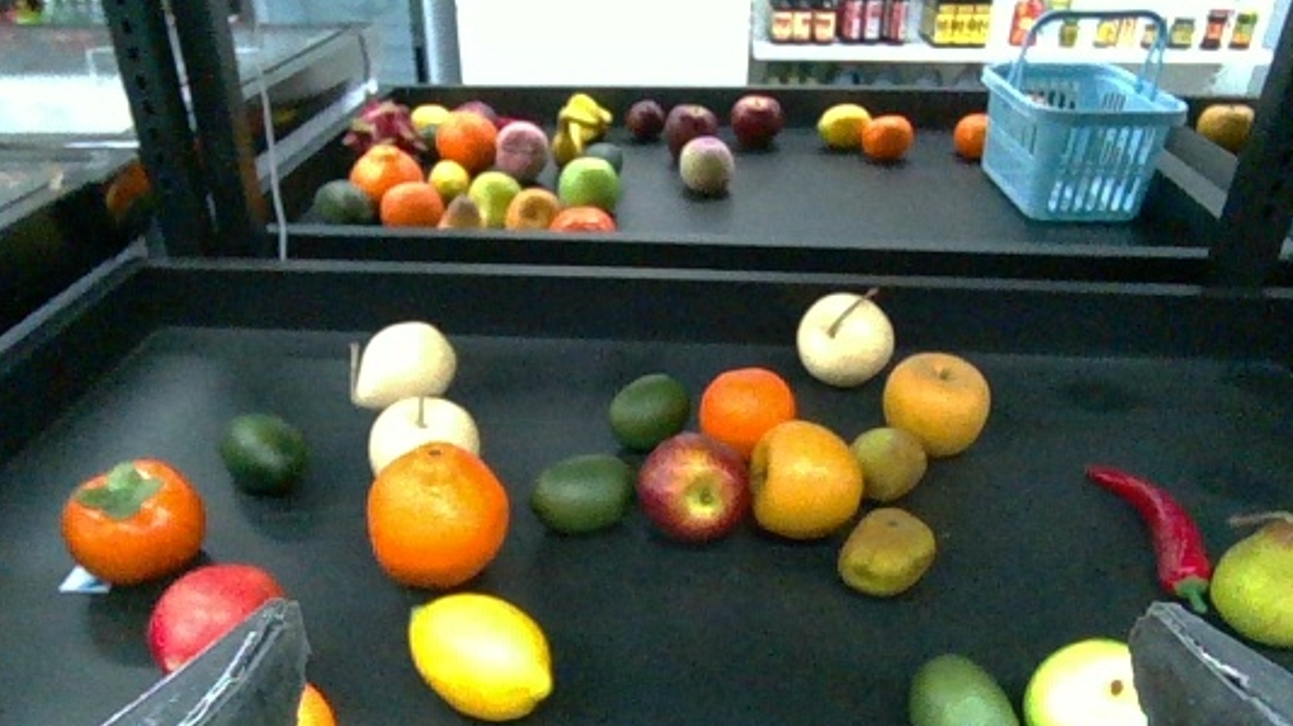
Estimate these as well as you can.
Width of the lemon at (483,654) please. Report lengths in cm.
8.5
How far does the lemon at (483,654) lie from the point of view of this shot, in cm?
56.9
